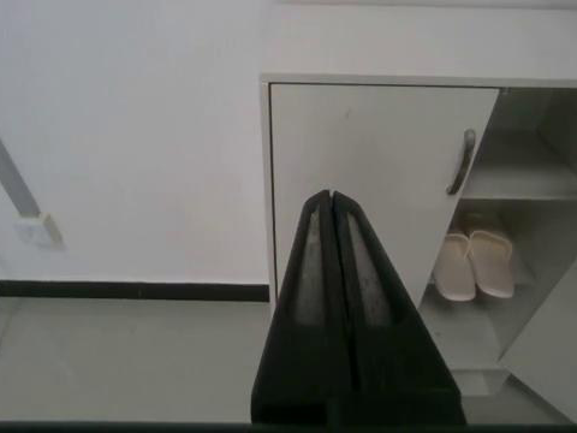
Camera-to-shelf at (x=523, y=179) range? [centimeters]
Roughly 60.8 cm from the viewpoint.

Please compute the straight-line distance between the spot at pixel (x=575, y=242) and the shelf at (x=523, y=179). [centimeters]
They're about 13.1 cm apart.

camera to the spot at pixel (x=375, y=98) distance pls
[centimeters]
It's 40.1 cm away.

